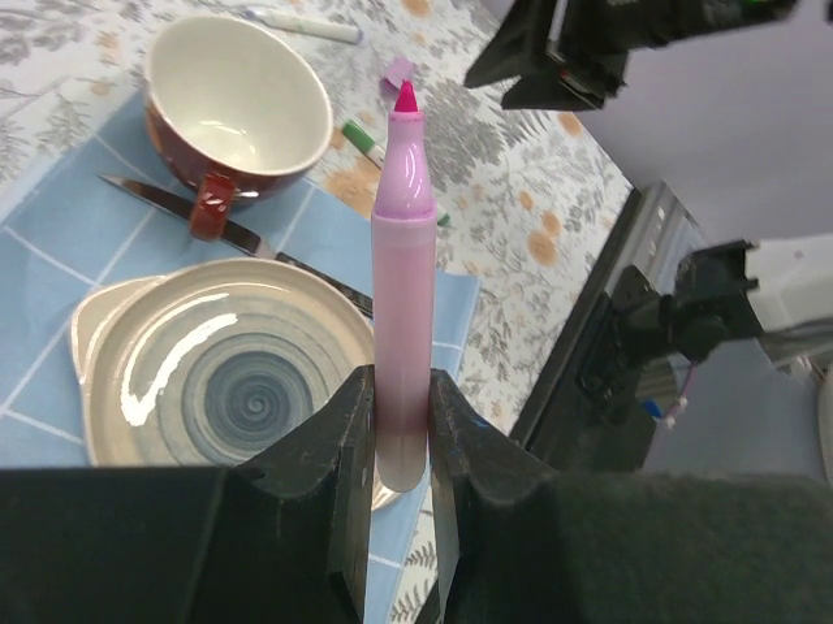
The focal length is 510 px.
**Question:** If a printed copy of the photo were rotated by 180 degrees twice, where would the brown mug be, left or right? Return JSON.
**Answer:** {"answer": "left"}

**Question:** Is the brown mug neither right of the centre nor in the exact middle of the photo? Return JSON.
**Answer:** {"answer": "yes"}

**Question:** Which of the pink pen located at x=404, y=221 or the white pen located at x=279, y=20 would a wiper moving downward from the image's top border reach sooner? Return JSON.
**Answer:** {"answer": "the white pen"}

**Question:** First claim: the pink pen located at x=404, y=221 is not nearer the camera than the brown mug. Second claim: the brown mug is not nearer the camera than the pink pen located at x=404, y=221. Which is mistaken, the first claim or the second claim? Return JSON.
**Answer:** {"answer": "the first claim"}

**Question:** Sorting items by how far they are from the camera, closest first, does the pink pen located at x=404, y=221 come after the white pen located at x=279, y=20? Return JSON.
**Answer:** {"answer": "no"}

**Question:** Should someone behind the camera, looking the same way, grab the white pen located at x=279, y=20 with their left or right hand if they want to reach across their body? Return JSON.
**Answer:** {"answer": "right"}

